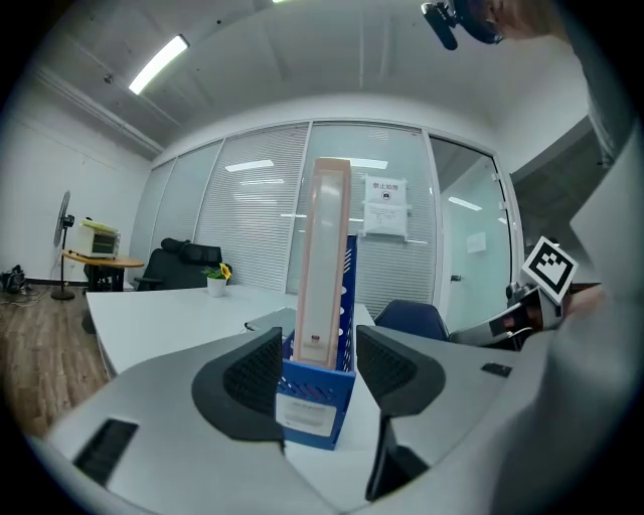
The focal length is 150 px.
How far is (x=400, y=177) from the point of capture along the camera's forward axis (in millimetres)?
1052

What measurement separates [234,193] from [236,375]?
5.169 ft

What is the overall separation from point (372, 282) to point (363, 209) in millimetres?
524

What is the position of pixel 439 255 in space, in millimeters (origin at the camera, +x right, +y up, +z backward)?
(848, -4, -929)

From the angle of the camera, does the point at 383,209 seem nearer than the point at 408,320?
No

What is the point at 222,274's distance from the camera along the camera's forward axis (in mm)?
685

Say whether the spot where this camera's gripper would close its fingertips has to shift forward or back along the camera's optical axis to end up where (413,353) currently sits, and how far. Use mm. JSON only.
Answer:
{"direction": "back", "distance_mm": 62}

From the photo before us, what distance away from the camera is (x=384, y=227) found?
1024 millimetres

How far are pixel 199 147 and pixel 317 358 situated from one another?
8.815 ft

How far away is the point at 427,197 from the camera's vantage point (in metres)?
1.003

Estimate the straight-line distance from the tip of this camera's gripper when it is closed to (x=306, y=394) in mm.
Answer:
80

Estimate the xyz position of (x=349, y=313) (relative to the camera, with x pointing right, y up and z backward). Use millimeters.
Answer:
(66, -133, -332)

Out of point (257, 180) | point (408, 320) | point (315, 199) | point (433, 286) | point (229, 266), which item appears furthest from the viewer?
point (257, 180)

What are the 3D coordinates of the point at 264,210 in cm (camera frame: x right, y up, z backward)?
(-46.7, 36.9, -118.4)

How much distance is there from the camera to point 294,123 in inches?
49.32

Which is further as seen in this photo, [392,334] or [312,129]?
[312,129]

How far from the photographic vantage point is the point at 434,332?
0.657 metres

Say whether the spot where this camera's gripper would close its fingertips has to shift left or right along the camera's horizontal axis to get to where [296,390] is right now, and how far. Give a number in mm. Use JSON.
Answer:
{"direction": "left", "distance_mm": 31}

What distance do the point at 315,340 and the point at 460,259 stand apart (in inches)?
88.45

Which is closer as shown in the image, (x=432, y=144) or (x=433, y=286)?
(x=433, y=286)

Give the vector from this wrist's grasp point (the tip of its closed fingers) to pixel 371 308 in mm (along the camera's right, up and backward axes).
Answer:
(341, -310, -872)

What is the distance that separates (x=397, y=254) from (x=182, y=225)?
7.082 feet

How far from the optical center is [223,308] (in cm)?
54.2

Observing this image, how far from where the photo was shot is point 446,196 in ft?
5.095

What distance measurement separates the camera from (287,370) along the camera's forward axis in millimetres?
117

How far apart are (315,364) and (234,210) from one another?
56.98 inches

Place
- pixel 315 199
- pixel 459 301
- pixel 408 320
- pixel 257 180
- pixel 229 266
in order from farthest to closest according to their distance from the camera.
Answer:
pixel 459 301
pixel 257 180
pixel 229 266
pixel 408 320
pixel 315 199
